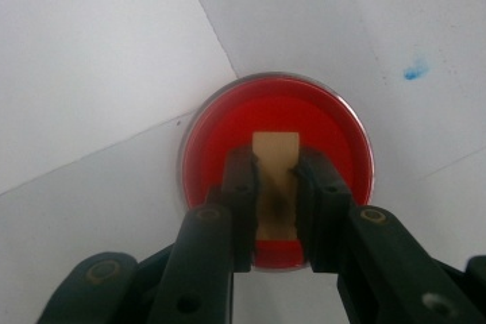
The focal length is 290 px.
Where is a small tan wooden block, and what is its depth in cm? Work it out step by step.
Position in the image: (274, 145)
Edge pixels: (276, 132), (276, 239)
Apparent span = 239 − 132 = 107 px
Actual span ≈ 3.6 cm
Distance from the camera = focal length × actual span / apparent span = 290 × 3.6 / 107 = 9.8 cm
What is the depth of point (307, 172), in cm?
8.9
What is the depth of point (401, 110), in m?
0.13
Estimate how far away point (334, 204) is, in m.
0.08
